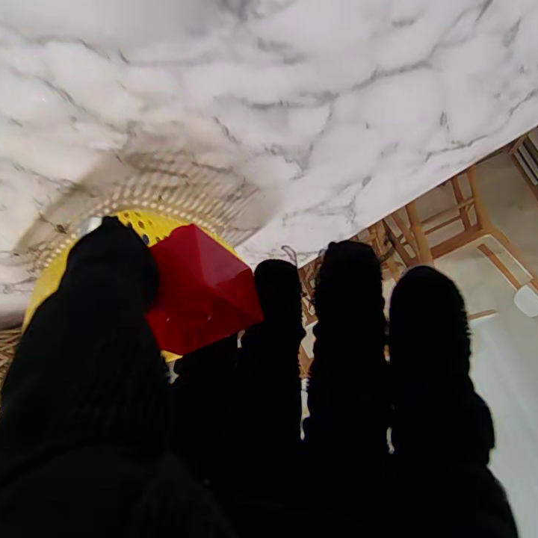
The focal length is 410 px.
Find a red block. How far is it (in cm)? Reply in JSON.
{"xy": [205, 307], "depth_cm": 10.3}
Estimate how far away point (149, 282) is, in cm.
9.6
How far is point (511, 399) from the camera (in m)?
0.629
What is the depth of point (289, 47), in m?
0.194
